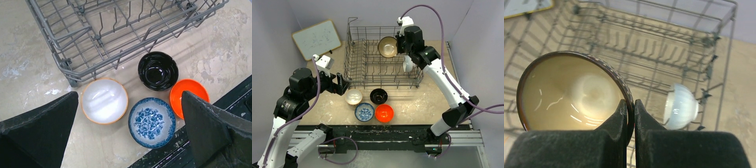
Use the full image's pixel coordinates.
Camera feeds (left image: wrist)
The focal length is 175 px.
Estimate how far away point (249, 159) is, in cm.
6.1
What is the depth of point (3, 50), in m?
0.464
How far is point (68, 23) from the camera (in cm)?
52.8
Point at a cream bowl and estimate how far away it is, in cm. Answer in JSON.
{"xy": [104, 100], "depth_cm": 45.6}
